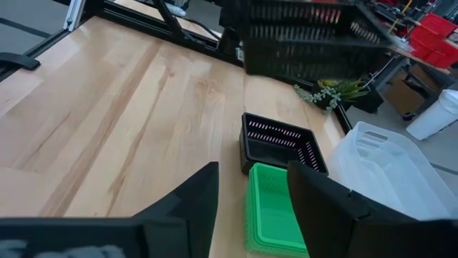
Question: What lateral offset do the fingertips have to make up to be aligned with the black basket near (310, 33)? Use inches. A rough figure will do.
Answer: 4 in right

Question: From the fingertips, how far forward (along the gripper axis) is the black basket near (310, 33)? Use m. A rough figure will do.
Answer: About 0.23 m

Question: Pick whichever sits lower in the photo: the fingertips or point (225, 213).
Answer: Point (225, 213)

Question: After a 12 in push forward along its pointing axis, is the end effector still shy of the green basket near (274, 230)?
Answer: Nope

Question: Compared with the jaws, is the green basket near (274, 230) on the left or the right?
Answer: Right

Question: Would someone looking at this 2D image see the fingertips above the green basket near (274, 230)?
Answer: Yep

